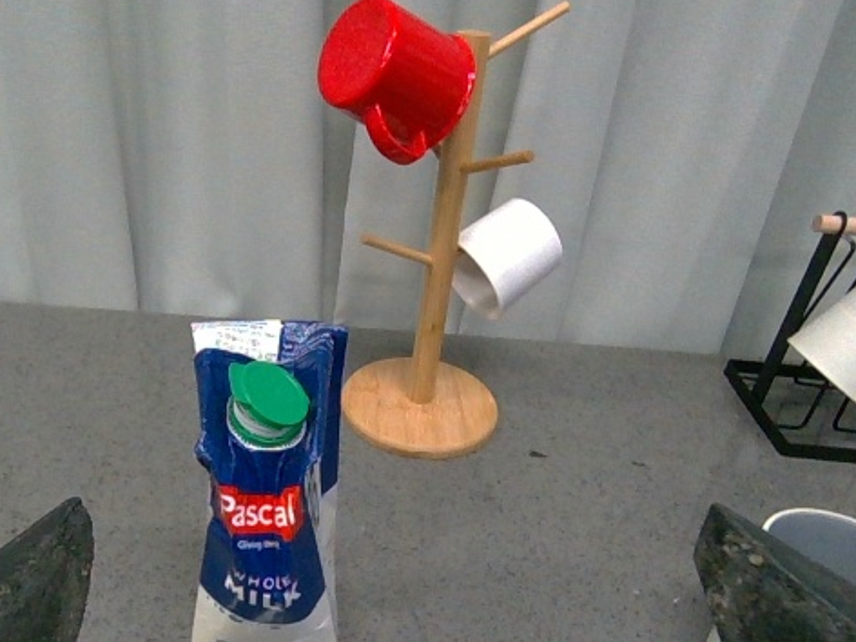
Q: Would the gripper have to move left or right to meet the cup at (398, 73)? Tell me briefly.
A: For the cup at (398, 73), it's right.
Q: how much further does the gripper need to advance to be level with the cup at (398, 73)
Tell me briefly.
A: Roughly 35.9 cm ahead of the tips.
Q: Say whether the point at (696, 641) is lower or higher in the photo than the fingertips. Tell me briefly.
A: In the photo, the point at (696, 641) appears lower than the fingertips.
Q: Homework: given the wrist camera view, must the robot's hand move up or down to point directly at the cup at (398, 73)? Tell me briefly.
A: Shift up.
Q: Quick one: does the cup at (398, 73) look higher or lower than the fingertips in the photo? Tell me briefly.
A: In the photo, the cup at (398, 73) appears higher than the fingertips.
